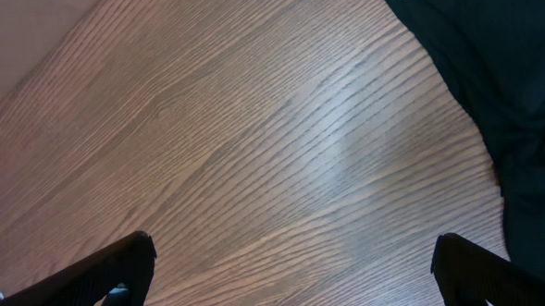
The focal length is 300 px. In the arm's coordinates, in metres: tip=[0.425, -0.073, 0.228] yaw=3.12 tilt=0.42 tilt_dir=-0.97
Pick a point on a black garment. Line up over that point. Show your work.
Black garment: pixel (501, 24)
Where the gripper would land: (349, 151)
Offset right in the image ≈ 0.128 m
Offset up in the image ≈ 0.120 m
Image right, in the arm's axes = (cos(yaw), sin(yaw)) = (cos(3.12), sin(3.12)) = (-1.000, 0.022)
Image up, in the arm's axes = (-sin(yaw), cos(yaw)) = (-0.022, -1.000)
Move = offset right × image right + offset up × image up = 0.128 × (-1.000, 0.022) + 0.120 × (-0.022, -1.000) = (-0.131, -0.117) m
New position = tip + move = (0.425, -0.073) + (-0.131, -0.117) = (0.294, -0.190) m
Distance to move = √((-0.131)² + (-0.117)²) = 0.176 m
Already lined up (within 0.02 m)? 0.176 ≥ 0.02, so no
